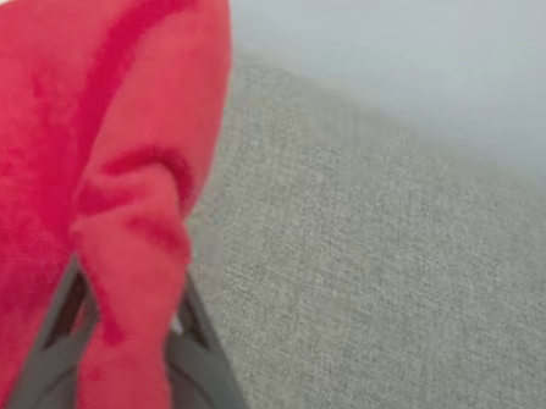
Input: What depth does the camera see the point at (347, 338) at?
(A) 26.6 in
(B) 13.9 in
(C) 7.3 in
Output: (C)
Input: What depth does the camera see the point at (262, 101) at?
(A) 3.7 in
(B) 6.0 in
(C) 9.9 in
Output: (C)
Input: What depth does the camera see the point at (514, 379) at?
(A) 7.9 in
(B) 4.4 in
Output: (A)
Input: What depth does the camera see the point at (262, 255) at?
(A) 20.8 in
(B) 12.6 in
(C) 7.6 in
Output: (C)
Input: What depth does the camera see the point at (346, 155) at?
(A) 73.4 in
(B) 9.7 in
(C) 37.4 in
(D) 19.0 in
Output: (B)
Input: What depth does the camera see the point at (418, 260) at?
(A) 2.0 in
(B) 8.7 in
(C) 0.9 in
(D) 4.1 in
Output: (B)
